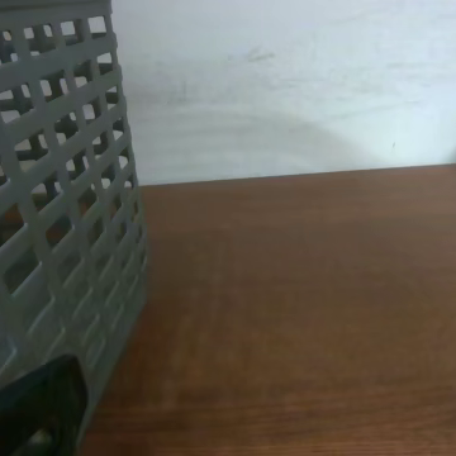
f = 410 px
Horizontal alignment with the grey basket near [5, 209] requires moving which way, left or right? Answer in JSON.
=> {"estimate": "left"}
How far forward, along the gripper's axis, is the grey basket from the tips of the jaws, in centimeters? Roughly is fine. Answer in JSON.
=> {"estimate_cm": 9}
